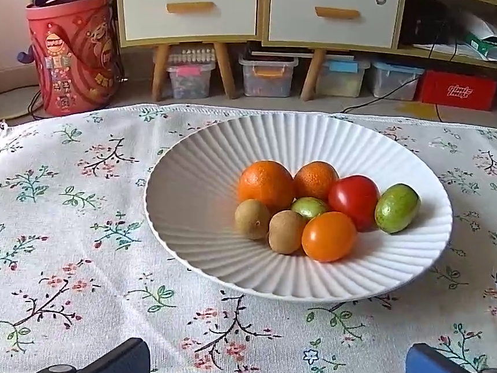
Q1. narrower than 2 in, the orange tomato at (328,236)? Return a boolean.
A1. true

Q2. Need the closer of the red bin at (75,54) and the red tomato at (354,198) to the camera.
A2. the red tomato

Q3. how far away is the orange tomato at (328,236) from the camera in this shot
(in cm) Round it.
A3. approximately 26 cm

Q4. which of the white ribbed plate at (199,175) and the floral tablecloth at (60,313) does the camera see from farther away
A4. the white ribbed plate

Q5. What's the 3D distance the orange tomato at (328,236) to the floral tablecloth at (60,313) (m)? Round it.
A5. approximately 0.17 m

